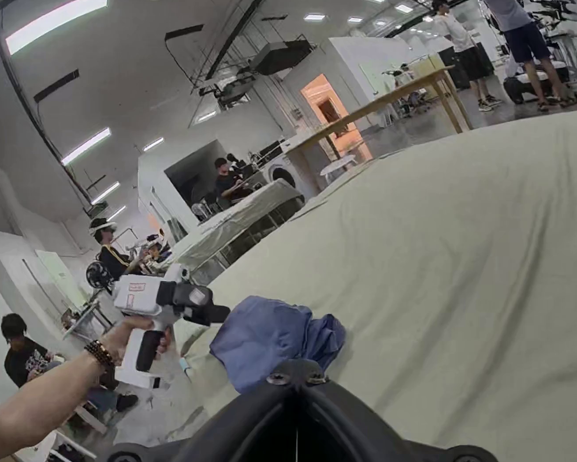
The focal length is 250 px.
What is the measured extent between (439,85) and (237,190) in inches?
126.89

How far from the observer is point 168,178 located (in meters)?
6.631

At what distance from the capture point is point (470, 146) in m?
0.620

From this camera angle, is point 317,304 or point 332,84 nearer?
point 317,304

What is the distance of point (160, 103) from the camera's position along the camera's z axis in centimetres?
696.6

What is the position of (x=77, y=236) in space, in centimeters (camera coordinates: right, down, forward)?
(-705.3, -2.9, 644.7)

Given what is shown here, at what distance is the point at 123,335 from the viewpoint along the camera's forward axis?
0.350 metres

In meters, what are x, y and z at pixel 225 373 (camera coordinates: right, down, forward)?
(-0.109, 0.236, 0.365)

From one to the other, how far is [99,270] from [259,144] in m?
6.258

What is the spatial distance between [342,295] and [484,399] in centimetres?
26.8

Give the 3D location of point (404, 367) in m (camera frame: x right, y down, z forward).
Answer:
(0.117, 0.136, 0.209)

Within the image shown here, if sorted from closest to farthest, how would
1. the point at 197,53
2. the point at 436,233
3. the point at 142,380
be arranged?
the point at 142,380 < the point at 436,233 < the point at 197,53

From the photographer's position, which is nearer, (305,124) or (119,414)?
(119,414)

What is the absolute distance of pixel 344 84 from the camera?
632.1 centimetres

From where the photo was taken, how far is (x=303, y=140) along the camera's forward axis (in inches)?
93.52

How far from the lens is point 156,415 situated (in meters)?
1.090

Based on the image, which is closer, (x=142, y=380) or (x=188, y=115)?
(x=142, y=380)

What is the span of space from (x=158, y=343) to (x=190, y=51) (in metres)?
8.324

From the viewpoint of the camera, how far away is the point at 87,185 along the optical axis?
6.791 m

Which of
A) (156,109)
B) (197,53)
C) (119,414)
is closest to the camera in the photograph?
(119,414)

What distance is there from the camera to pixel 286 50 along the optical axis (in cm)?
578.7

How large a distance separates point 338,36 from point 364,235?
25.842 feet

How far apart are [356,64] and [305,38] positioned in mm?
1752
